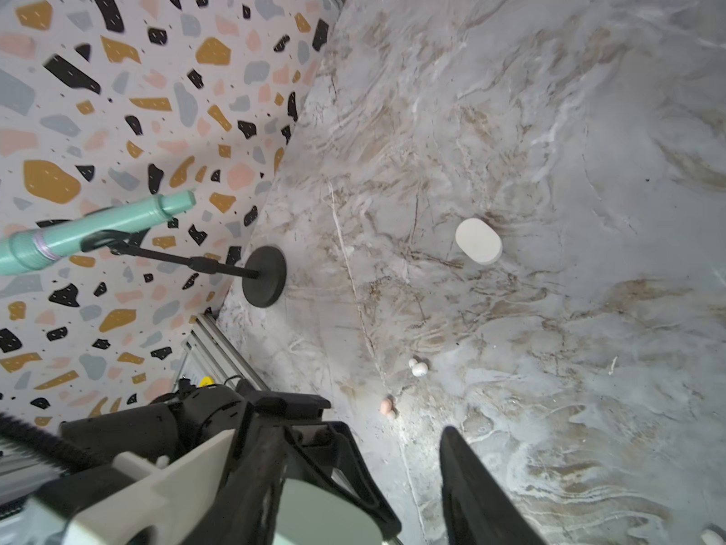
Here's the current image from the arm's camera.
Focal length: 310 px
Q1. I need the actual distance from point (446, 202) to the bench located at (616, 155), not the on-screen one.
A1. 189 mm

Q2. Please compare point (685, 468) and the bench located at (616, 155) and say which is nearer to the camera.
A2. point (685, 468)

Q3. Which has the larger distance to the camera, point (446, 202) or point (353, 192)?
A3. point (353, 192)

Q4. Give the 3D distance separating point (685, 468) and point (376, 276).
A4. 369 mm

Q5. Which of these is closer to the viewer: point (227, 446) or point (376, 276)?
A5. point (227, 446)

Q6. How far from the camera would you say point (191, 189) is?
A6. 603 mm

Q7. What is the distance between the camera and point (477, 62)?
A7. 435 mm

